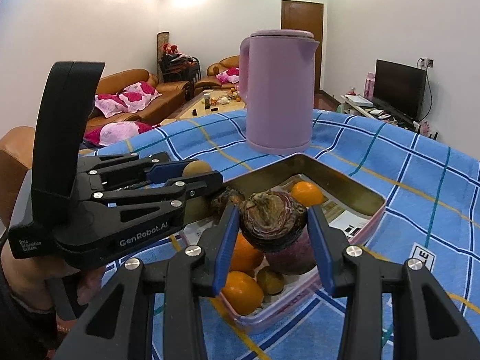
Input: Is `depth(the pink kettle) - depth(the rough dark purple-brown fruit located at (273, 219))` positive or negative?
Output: positive
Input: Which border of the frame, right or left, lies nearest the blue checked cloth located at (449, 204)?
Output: right
